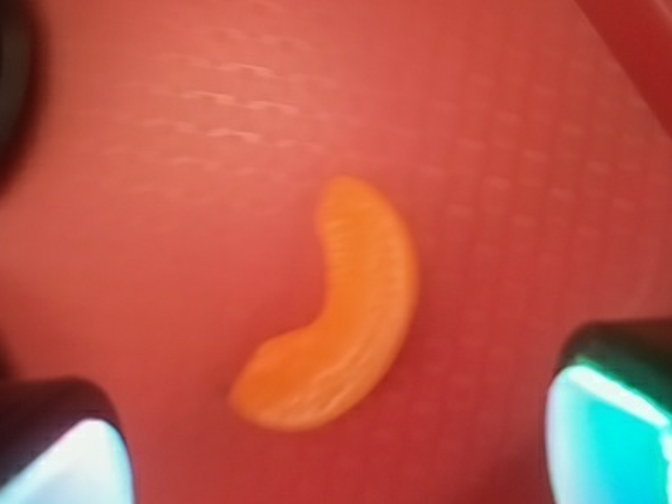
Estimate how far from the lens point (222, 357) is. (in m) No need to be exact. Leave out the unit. 0.14
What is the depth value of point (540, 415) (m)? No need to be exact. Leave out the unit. 0.14
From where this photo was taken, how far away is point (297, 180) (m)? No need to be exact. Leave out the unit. 0.14
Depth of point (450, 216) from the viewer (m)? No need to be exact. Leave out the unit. 0.14
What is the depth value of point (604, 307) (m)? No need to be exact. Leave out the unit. 0.14
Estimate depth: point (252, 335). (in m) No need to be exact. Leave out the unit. 0.14
